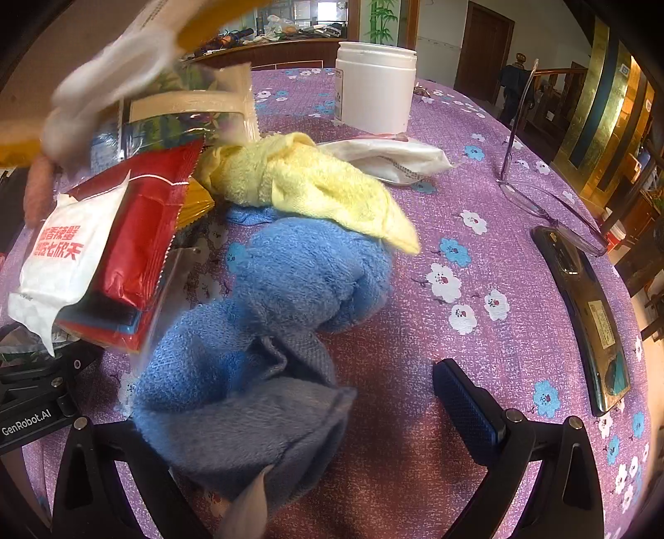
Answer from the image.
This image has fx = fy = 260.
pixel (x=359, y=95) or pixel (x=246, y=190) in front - Pixel (x=246, y=190).
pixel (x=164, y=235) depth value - 87mm.
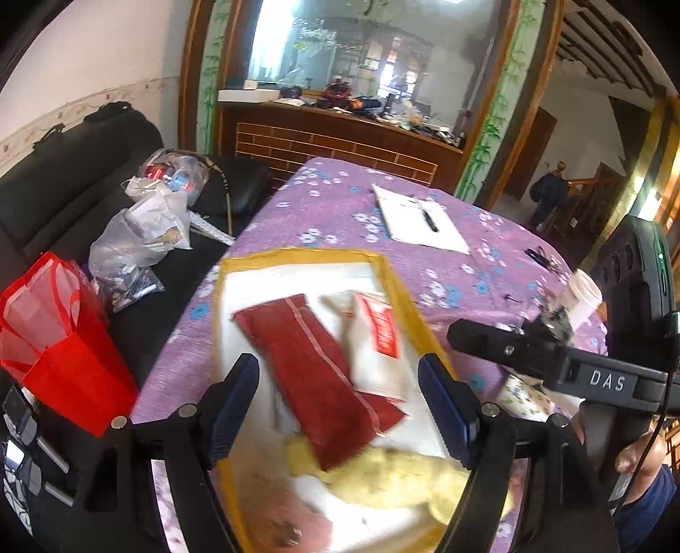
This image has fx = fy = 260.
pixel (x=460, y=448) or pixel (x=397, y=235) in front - Pixel (x=460, y=448).
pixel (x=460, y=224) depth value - 551mm.
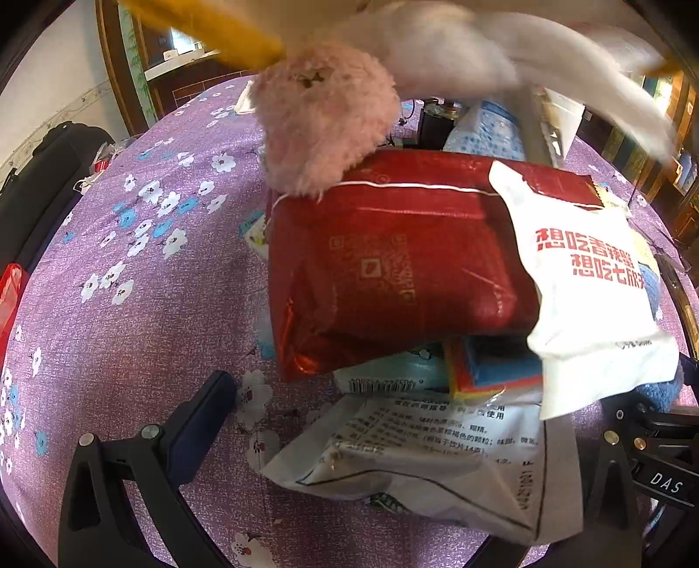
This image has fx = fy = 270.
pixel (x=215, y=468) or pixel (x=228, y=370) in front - Pixel (x=215, y=468).
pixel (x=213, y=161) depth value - 218mm.
